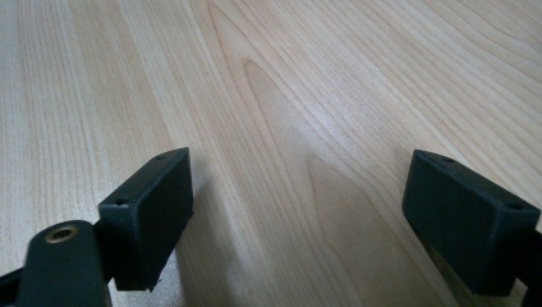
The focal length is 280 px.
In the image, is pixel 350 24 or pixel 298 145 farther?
pixel 350 24

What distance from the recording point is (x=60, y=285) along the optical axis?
0.047 meters

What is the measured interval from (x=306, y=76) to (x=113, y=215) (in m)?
0.101

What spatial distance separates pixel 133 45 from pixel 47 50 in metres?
0.044

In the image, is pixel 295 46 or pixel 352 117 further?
pixel 295 46

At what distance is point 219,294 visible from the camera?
0.294 ft

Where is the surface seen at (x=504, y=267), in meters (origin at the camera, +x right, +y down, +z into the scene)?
(0.050, 0.025, 0.059)

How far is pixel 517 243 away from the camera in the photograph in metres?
0.057

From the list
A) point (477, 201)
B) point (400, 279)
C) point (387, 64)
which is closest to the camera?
point (477, 201)

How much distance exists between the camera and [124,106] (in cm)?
12.5

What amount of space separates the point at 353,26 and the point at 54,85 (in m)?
0.153

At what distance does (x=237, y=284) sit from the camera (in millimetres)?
91

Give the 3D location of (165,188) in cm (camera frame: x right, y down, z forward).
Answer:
(-2.8, 0.9, 7.4)

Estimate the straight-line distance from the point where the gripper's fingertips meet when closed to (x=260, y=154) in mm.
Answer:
14

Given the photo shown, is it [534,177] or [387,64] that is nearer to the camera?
[534,177]

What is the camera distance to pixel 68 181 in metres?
0.109

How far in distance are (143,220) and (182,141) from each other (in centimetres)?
5.6

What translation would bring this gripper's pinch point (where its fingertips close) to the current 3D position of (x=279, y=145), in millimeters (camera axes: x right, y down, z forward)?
(-5, -10, 3)

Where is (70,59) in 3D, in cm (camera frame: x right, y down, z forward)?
(-10.1, -4.7, 13.9)

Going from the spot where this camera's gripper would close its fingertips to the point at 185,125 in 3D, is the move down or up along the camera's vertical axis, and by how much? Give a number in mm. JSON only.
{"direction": "up", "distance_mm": 18}

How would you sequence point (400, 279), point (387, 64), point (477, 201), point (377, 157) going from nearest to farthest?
point (477, 201)
point (400, 279)
point (377, 157)
point (387, 64)

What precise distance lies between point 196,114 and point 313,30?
7.8 cm

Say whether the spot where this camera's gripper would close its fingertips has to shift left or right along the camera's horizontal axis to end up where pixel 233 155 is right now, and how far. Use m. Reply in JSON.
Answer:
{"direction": "left", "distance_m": 0.024}

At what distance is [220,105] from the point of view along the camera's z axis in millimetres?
125

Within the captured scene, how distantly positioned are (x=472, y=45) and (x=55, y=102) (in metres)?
0.205

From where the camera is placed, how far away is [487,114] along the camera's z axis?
4.78 inches

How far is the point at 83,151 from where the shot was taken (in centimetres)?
11.5
